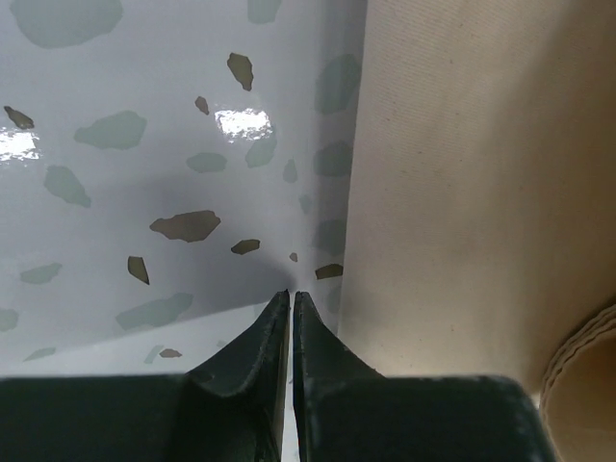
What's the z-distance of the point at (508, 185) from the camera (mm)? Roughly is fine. 154
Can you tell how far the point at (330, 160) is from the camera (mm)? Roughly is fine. 128
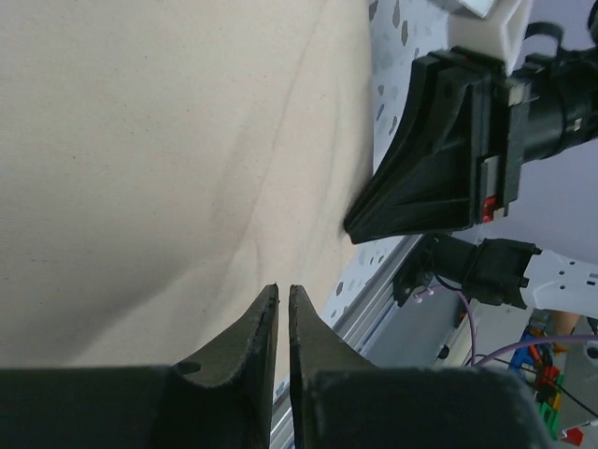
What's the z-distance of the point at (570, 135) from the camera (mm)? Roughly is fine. 220
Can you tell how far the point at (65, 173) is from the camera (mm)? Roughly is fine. 117
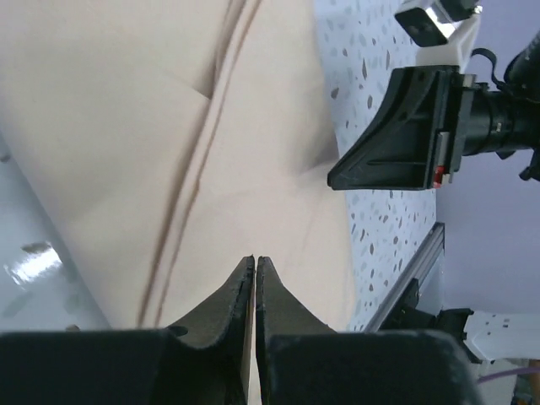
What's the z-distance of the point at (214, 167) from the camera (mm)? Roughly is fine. 268
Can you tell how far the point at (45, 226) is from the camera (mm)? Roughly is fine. 188
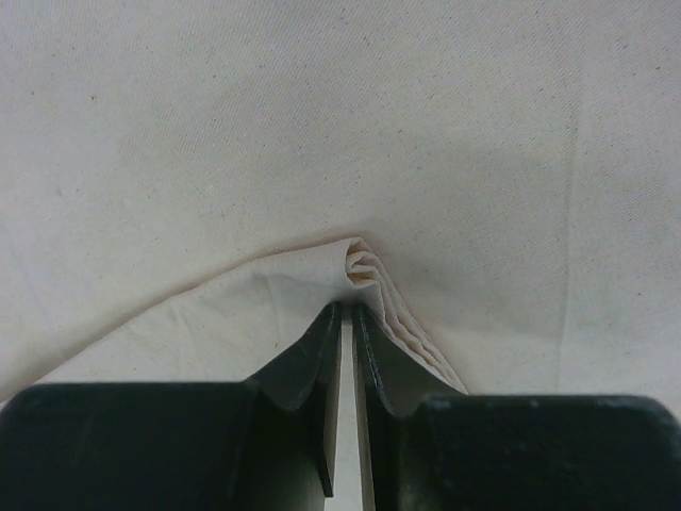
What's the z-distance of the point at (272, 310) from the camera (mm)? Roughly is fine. 152
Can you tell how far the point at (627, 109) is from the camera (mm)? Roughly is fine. 102
